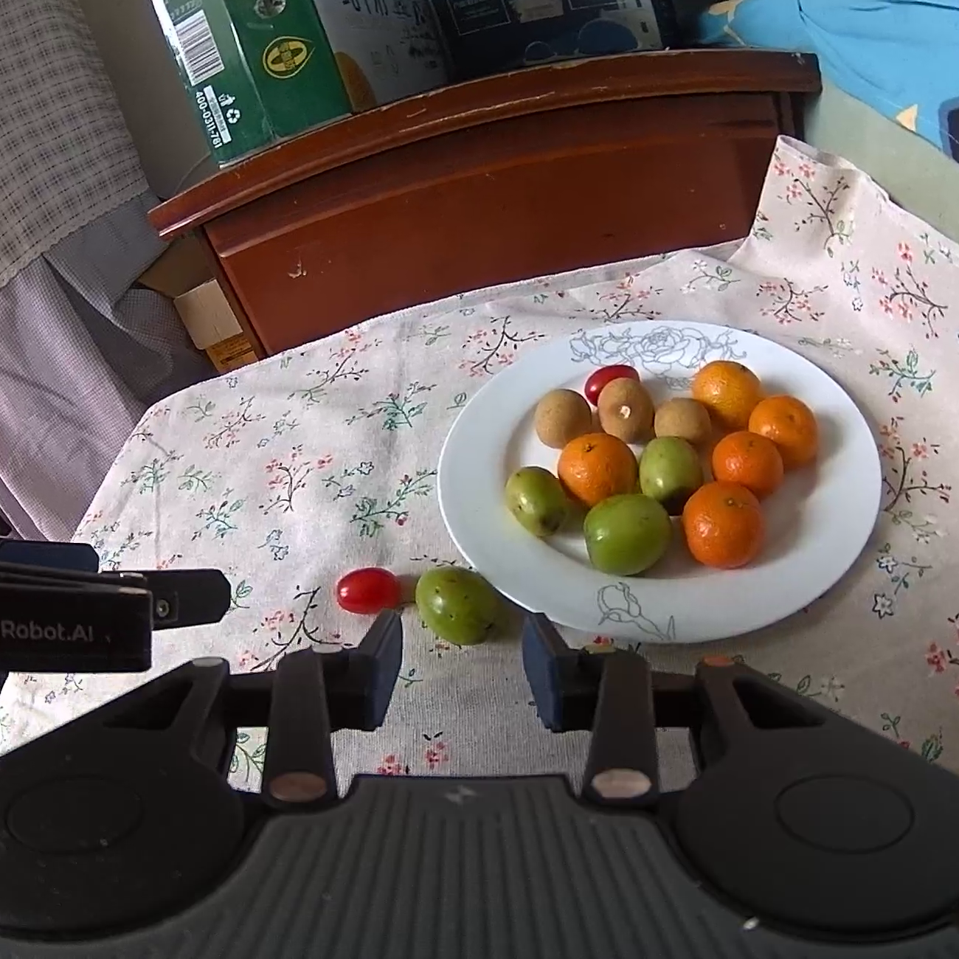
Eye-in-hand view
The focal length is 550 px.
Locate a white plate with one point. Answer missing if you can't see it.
(835,531)
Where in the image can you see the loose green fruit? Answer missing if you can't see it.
(457,606)
